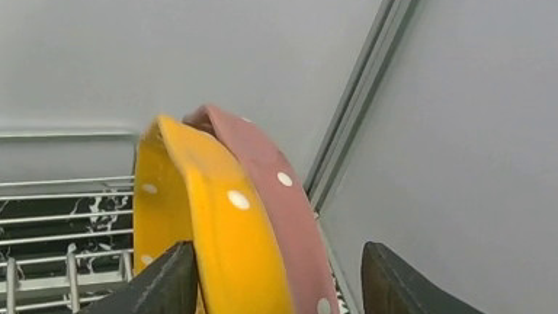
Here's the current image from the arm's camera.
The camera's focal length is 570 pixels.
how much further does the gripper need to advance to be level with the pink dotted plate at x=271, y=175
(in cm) 4.9
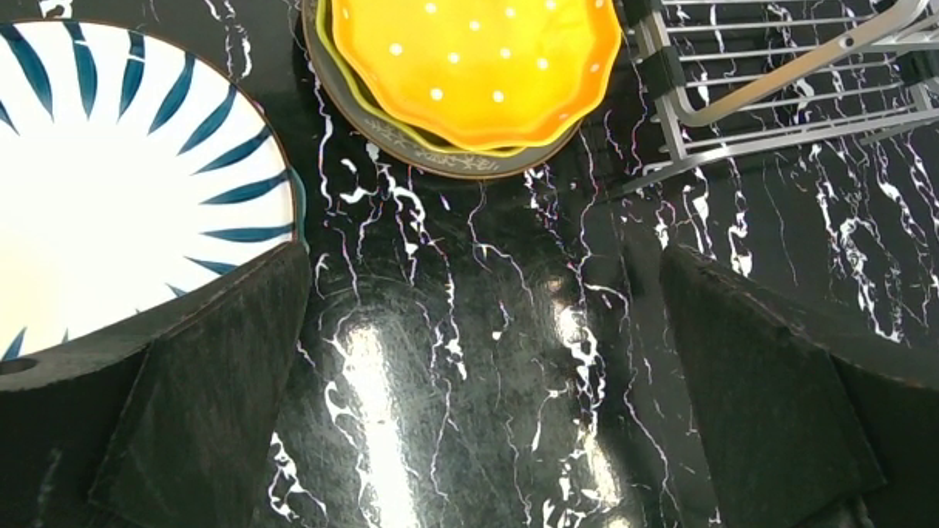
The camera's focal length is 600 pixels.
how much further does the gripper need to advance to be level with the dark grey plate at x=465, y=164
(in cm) 17.6
